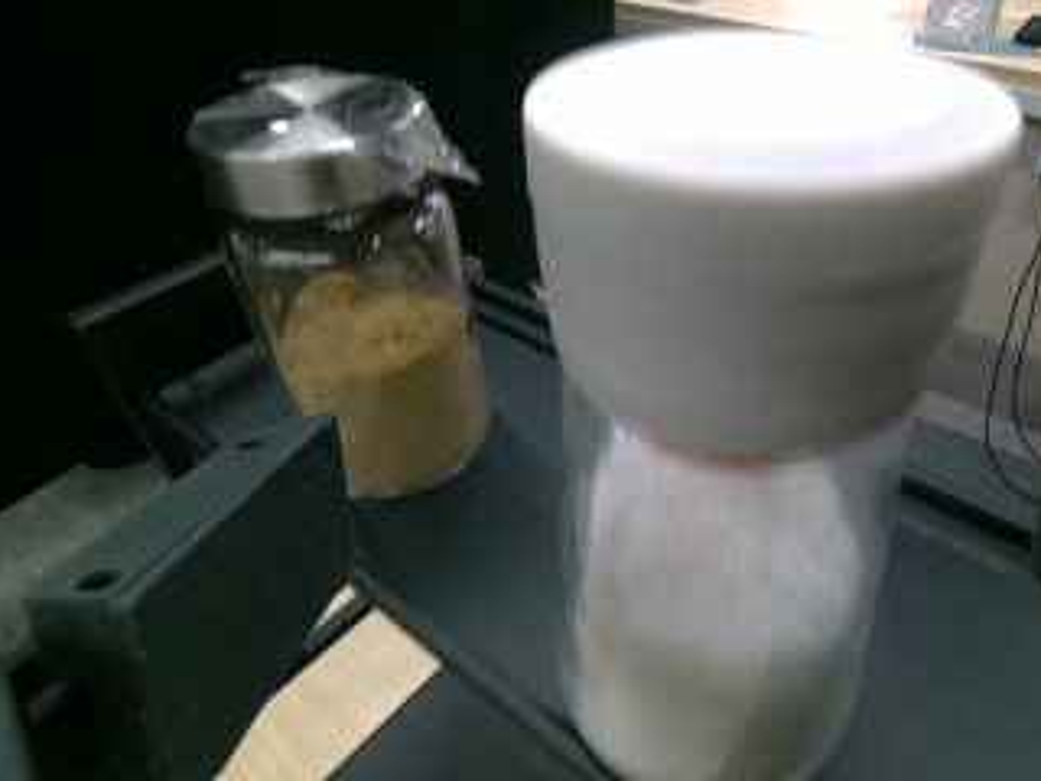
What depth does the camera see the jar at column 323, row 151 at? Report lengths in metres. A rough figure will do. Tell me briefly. In this image, the depth of the jar at column 323, row 151 is roughly 0.18 metres.
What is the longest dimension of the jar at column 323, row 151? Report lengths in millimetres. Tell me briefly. The longest side of the jar at column 323, row 151 is approximately 134 millimetres.
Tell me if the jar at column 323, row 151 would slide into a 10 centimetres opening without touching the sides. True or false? true
